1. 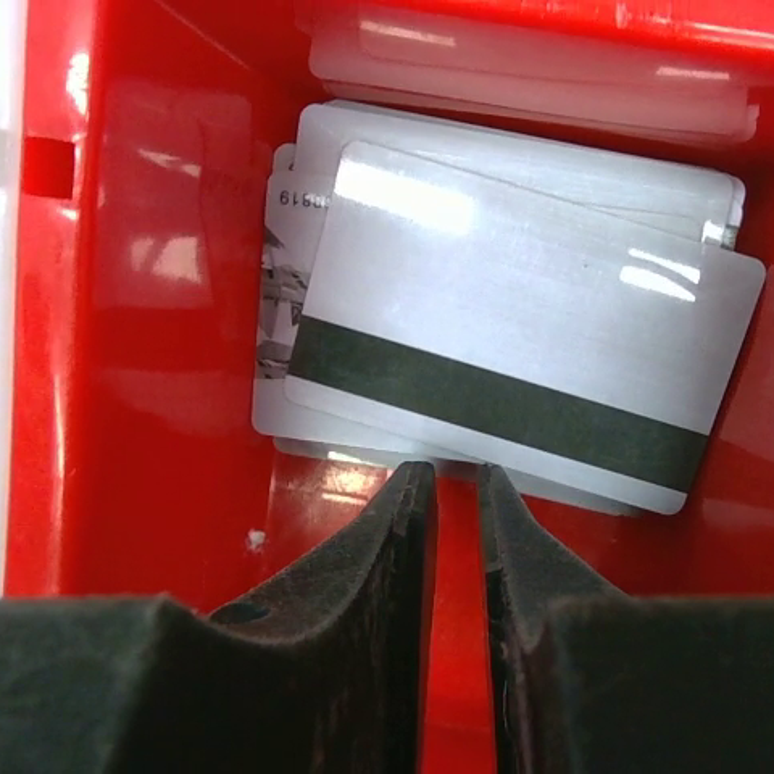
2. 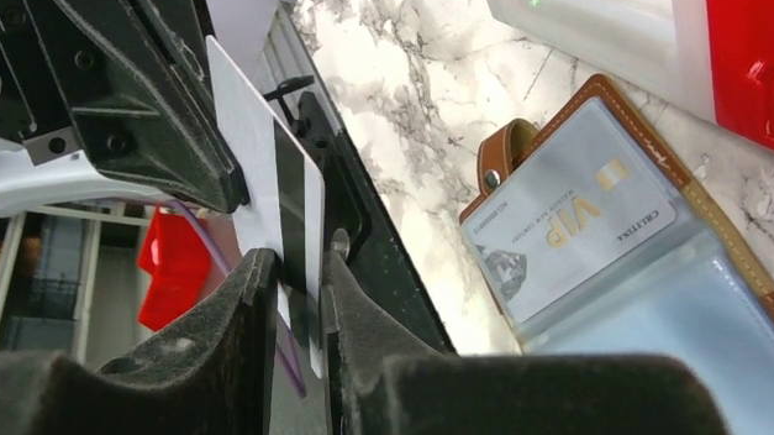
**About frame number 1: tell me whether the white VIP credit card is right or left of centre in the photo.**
right

